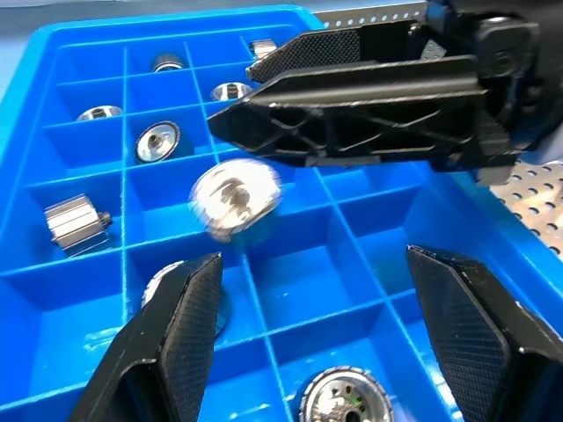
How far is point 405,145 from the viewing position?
10.5 cm

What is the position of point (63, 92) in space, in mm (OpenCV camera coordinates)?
(-146, -84, 228)

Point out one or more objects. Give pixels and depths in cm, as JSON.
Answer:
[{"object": "metal roller", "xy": [236, 199], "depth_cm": 16.1}]

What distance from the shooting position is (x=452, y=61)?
3.73 inches

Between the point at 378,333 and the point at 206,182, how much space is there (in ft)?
0.352

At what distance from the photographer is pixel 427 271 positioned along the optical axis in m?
0.091

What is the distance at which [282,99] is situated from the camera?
0.332 ft

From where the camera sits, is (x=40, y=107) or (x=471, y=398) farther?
(x=40, y=107)

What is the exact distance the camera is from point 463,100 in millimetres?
95

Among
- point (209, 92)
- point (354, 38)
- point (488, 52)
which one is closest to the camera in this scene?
point (488, 52)

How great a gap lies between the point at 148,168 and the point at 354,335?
14.1 centimetres

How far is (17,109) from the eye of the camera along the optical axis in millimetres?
185

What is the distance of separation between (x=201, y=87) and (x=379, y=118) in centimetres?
18.4

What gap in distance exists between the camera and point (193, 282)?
0.261 feet

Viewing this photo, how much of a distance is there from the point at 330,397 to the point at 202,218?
9.4 cm

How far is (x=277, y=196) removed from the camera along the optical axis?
0.162 metres

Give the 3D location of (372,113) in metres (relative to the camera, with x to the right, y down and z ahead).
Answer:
(0.026, -0.030, 0.099)

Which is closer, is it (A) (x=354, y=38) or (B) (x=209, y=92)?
(A) (x=354, y=38)
